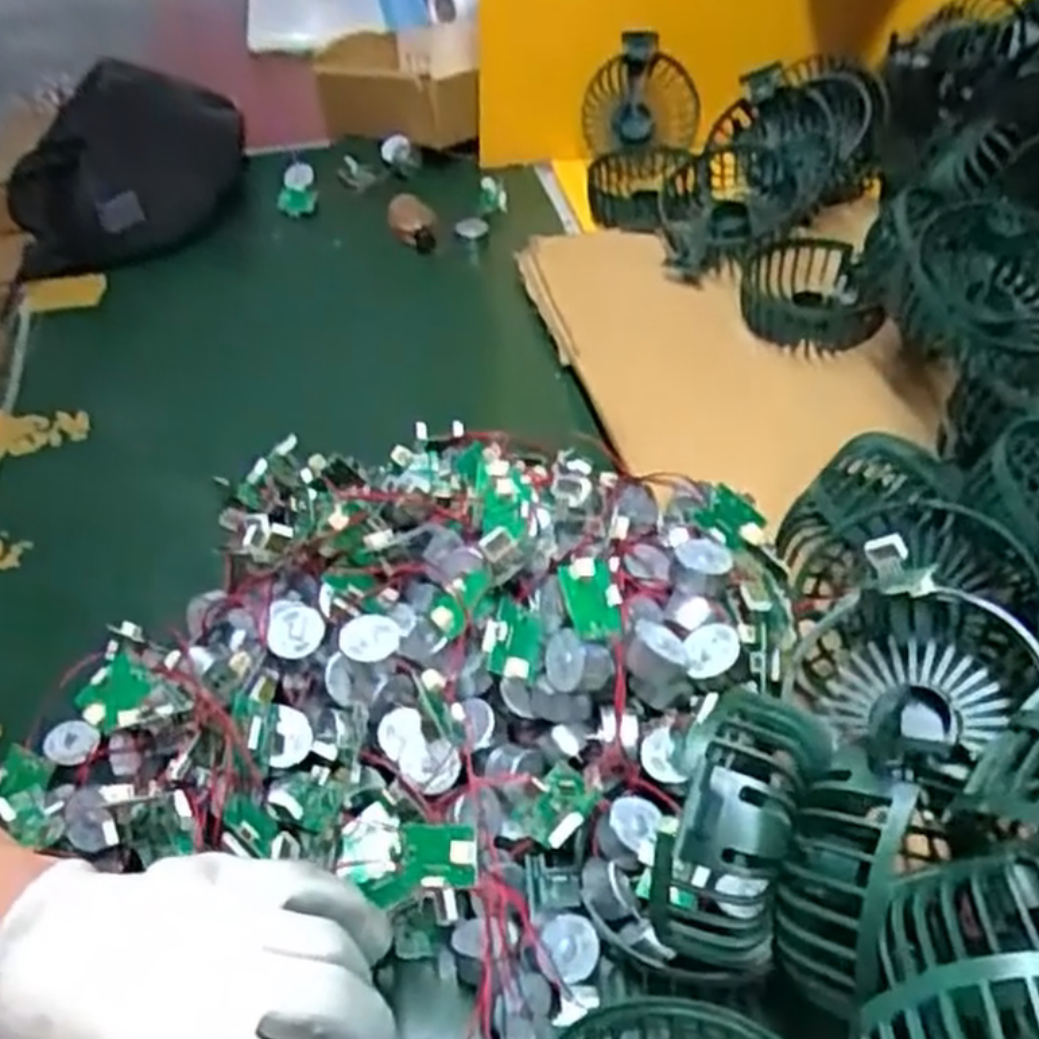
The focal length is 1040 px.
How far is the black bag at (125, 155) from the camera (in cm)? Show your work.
Endpoints: (12, 169), (244, 169)
Physical size ≈ 18.0 cm
Size in pixels = 244 − 12 = 232 px
Depth = focal length × physical size / size in pixels = 1040 × 18.0 / 232 = 80.7 cm
